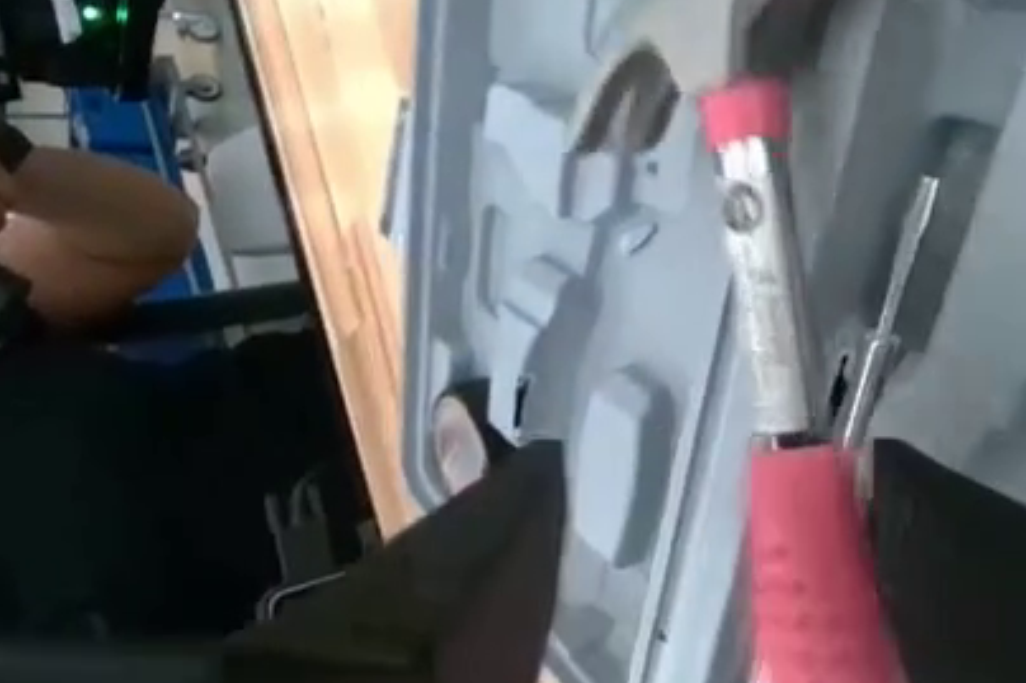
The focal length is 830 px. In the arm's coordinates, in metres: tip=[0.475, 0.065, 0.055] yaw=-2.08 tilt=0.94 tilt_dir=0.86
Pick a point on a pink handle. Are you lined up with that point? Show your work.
Pink handle: pixel (796, 580)
Going straight down, the gripper lands at: (737, 462)
Offset right in the picture ≈ 0.013 m
Offset up in the picture ≈ -0.011 m
Picture right, in the arm's axes = (cos(yaw), sin(yaw)) = (cos(-2.08), sin(-2.08)) = (-0.487, -0.873)
Picture up, in the arm's axes = (-sin(yaw), cos(yaw)) = (0.873, -0.487)
Move = offset right × picture right + offset up × picture up = 0.013 × (-0.487, -0.873) + (-0.011) × (0.873, -0.487) = (-0.016, -0.006) m
Target = tip + move = (0.475, 0.065) + (-0.016, -0.006) = (0.459, 0.059) m
Distance to move = √((-0.016)² + (-0.006)²) = 0.017 m
Lined up (within 0.02 m)? 0.017 < 0.02, so yes
